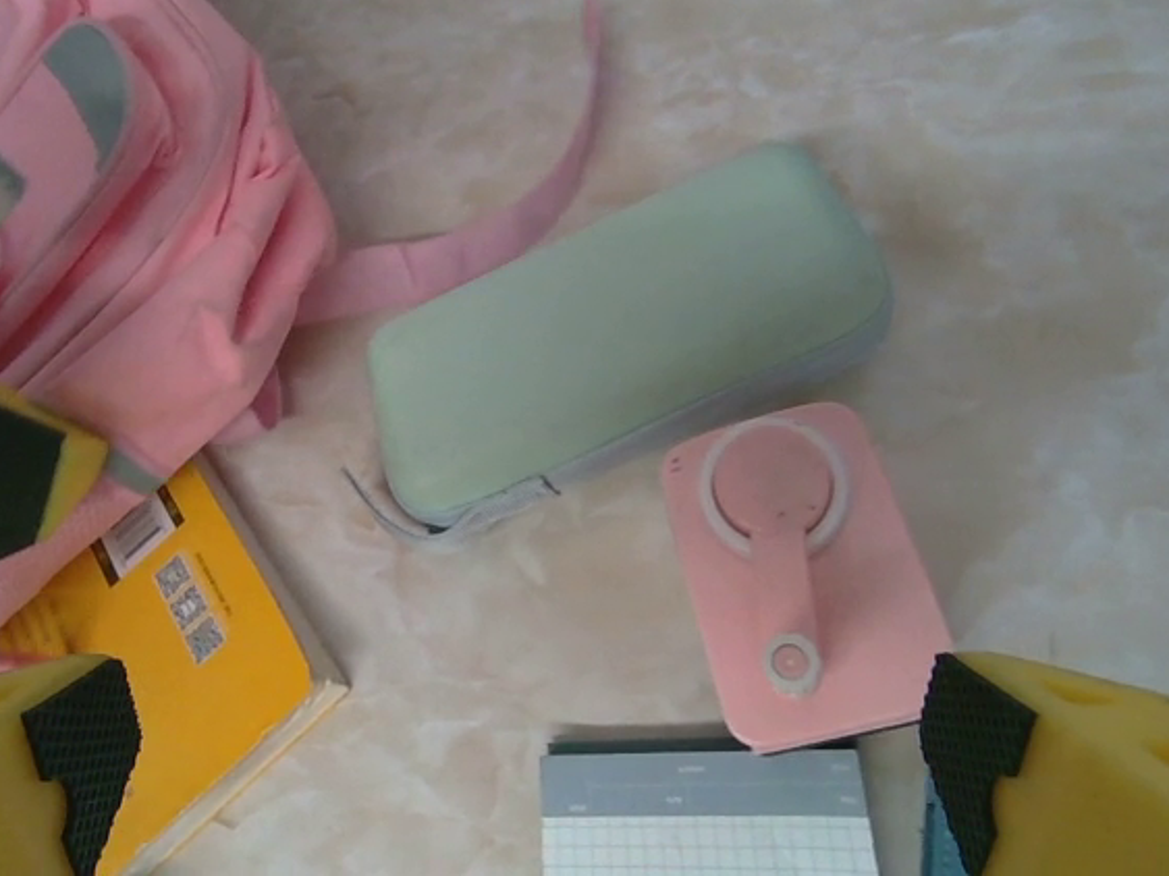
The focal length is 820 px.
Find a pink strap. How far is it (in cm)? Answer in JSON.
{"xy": [389, 275], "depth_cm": 35.1}
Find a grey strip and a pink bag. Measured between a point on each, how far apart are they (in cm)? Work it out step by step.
Grey strip: pixel (657, 783), depth ≈ 24.0 cm
Pink bag: pixel (154, 268), depth ≈ 28.8 cm
Difference in the image plane ≈ 23.3 cm
Depth difference = 28.8 − 24.0 = 4.8 cm
Total distance = √(difference in the image plane² + depth difference²) = √(23.3² + 4.8²) = 23.8 cm
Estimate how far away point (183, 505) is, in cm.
31.3
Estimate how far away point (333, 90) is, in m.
0.41
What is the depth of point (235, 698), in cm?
27.7
